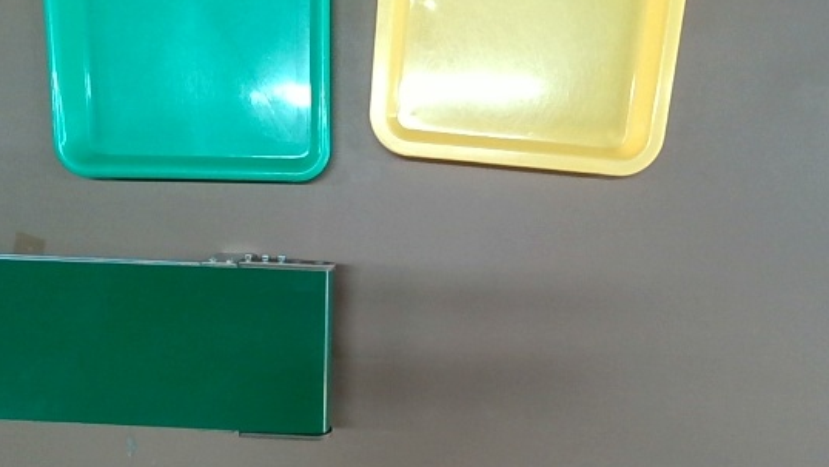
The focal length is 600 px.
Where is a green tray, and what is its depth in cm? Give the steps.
Pixel: (188, 8)
Endpoints: (48, 41), (328, 41)
Span in the image = 328 - 48 = 280 px
True span ≈ 25.1 cm
Depth = focal length × true span / span in the image = 600 × 25.1 / 280 = 53.8 cm
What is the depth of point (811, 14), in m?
0.54
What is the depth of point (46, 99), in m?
0.56
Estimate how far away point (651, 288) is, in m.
0.58
